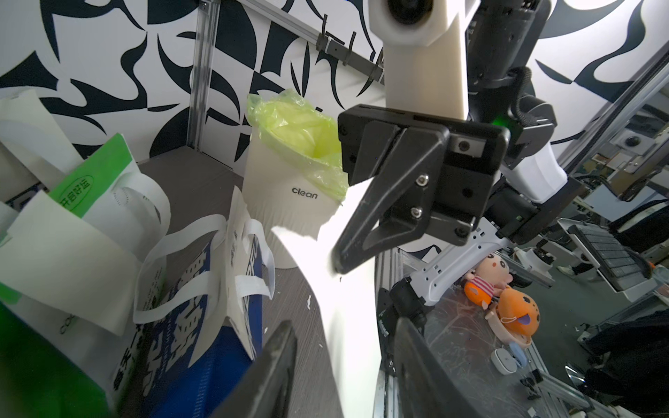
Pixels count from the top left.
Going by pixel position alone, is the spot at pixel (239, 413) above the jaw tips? no
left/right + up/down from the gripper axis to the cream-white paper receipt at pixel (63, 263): left by 23 cm, then down by 4 cm
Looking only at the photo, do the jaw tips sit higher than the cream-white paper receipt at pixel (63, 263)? no
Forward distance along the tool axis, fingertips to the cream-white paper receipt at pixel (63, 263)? about 9 cm
